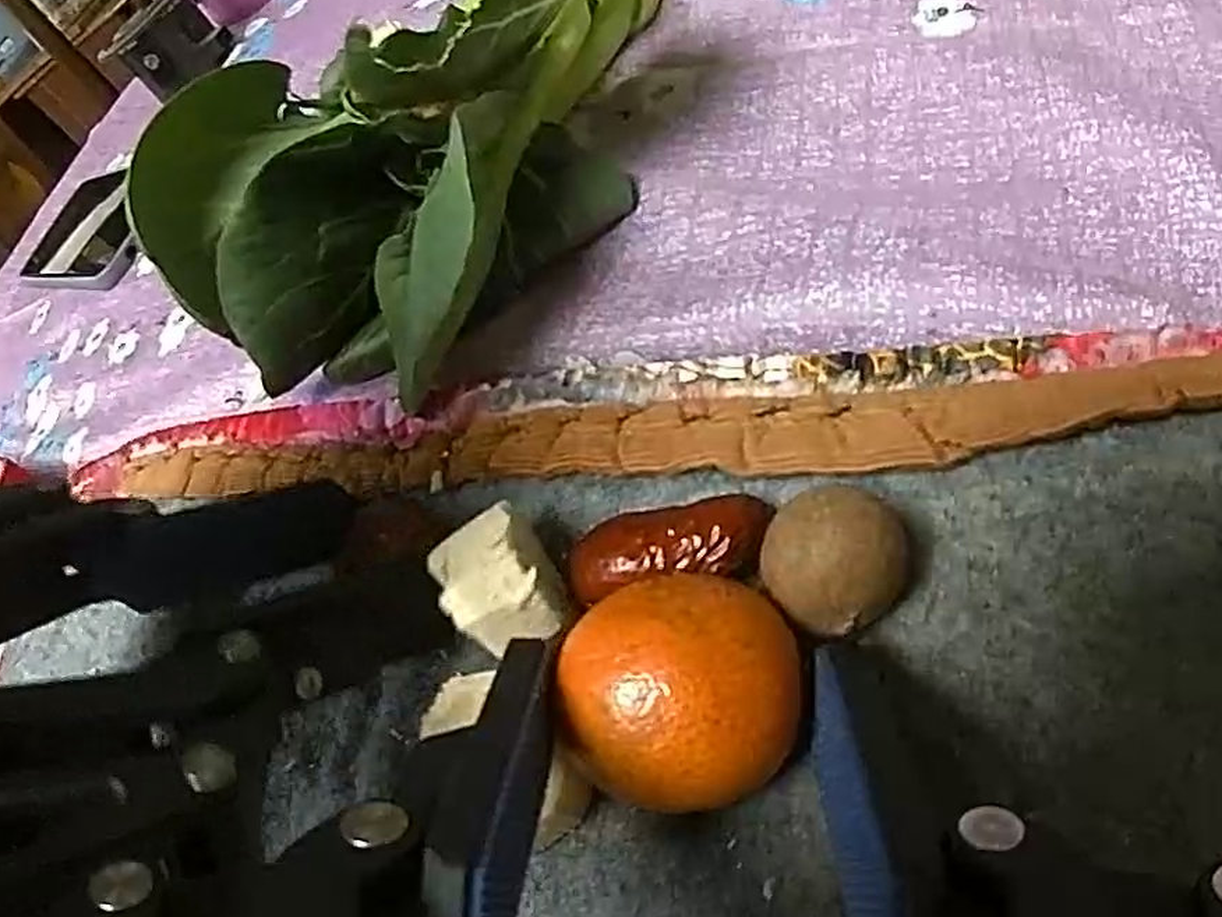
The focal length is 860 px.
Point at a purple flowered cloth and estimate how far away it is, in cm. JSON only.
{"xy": [922, 91], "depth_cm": 18.7}
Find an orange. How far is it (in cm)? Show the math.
Position in the image: (682, 677)
Edges: (557, 692), (800, 692)
Span in the image = 800 - 557 = 243 px
True span ≈ 3.2 cm
Depth = focal length × true span / span in the image = 860 × 3.2 / 243 = 11.3 cm
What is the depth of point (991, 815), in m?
0.077
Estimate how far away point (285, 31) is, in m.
0.408
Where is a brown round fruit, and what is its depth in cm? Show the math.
Position in the image: (837, 550)
Edges: (778, 605), (893, 510)
Span in the image = √((893 - 778)² + (605 - 510)²) = 149 px
True span ≈ 2.1 cm
Depth = focal length × true span / span in the image = 860 × 2.1 / 149 = 12.1 cm
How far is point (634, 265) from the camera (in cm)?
18.5
